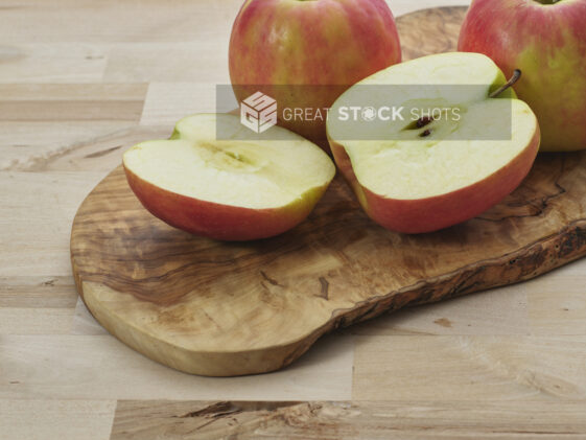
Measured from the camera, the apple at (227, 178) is 61 centimetres away.
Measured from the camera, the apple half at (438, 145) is 62 centimetres away.
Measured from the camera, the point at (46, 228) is 65 centimetres away.
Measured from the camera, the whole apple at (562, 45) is 64 centimetres away.
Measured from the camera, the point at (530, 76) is 64 centimetres away.
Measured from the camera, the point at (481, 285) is 62 centimetres away.
